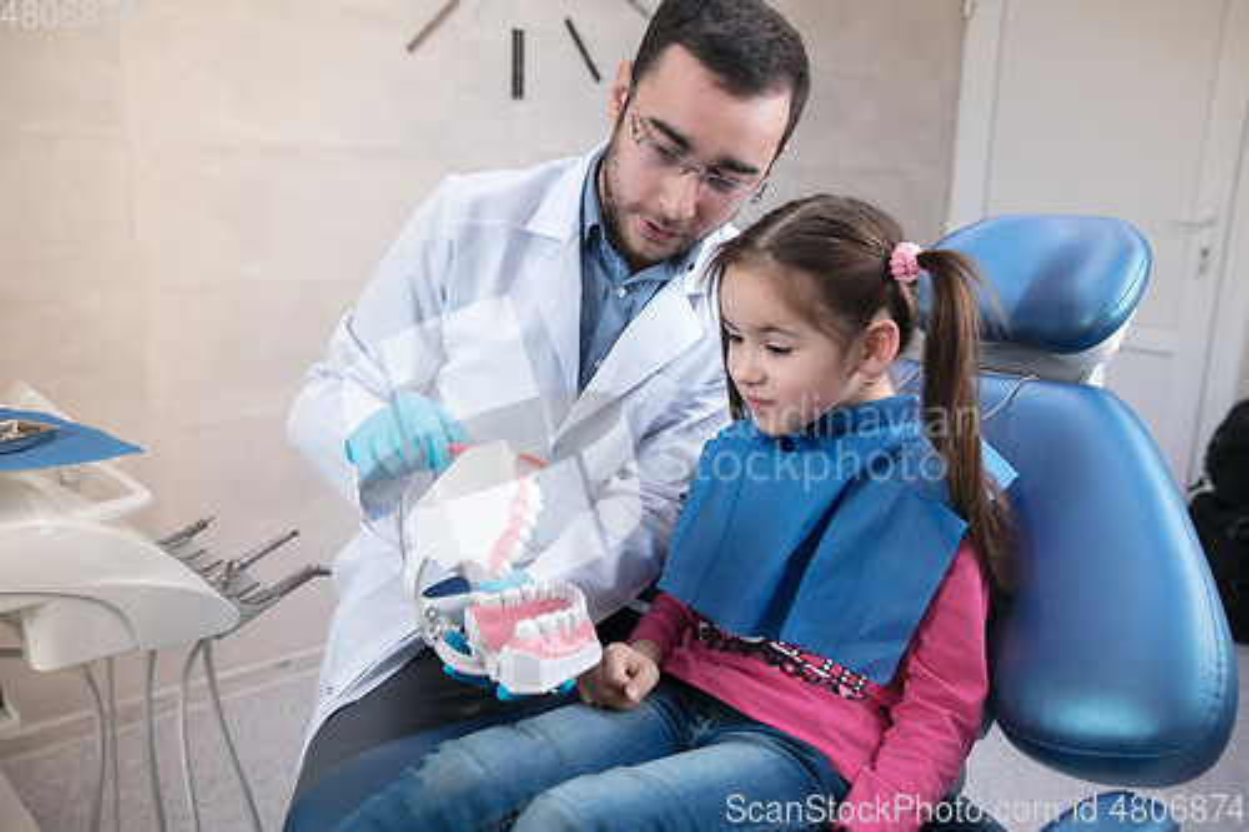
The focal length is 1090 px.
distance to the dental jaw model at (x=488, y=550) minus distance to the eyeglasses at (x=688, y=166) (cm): -18.9
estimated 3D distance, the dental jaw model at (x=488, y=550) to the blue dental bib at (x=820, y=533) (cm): 31.2
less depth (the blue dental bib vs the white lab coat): blue dental bib
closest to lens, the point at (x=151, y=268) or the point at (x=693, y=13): point at (x=693, y=13)
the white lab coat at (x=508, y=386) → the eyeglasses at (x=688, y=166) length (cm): 31.7
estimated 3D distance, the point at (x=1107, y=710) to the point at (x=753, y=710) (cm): 29.4
